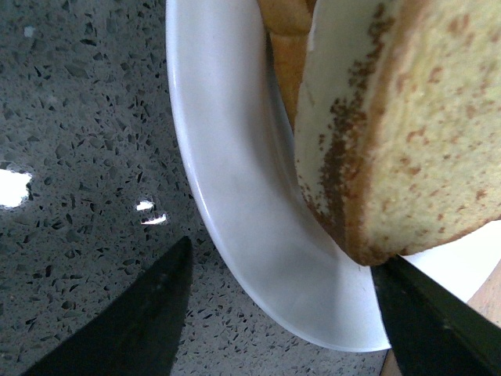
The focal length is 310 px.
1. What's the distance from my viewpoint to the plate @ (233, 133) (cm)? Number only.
7.6
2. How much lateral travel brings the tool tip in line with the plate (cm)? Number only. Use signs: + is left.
+1.3
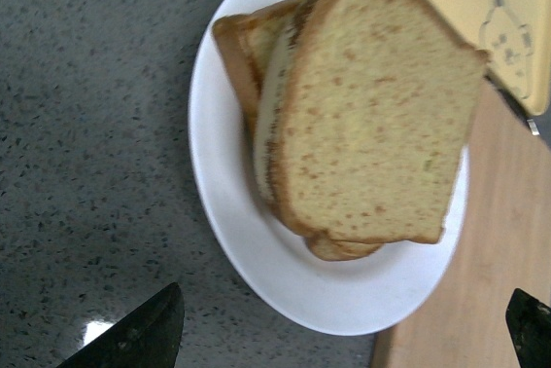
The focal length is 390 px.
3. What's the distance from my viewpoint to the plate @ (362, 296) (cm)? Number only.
21.6
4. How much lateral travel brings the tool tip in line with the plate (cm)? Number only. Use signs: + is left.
-2.2
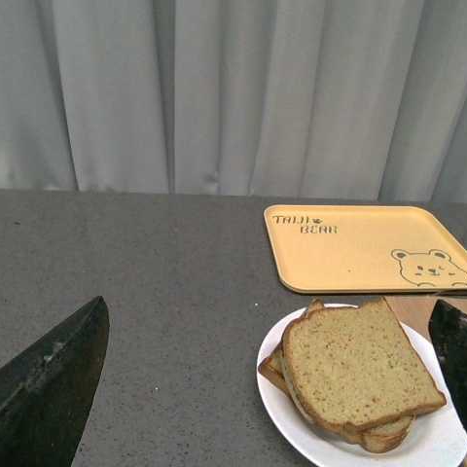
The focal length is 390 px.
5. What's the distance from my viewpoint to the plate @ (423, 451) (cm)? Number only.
32.7
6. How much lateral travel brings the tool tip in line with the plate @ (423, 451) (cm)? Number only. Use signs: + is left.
-15.6
